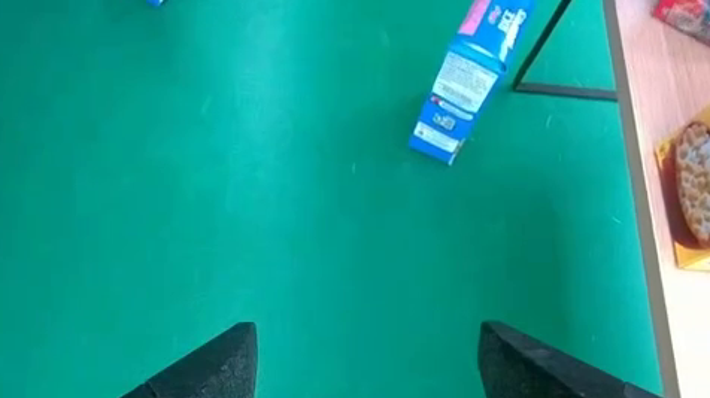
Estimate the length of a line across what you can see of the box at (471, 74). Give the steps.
True size ≈ 3.7 cm
Edges: (443, 62), (494, 84)
Size in the image = sqrt((494 - 443)^2 + (84 - 62)^2) = 56 px
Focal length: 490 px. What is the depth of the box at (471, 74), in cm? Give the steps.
Distance = focal length * true size / size in the image = 490 * 3.7 / 56 = 32.4 cm
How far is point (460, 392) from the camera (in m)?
0.361
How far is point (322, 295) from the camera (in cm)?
37.8
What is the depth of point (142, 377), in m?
0.348
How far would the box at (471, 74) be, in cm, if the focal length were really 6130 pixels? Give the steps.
Distance = focal length * true size / size in the image = 6130 * 3.7 / 56 = 405.0 cm
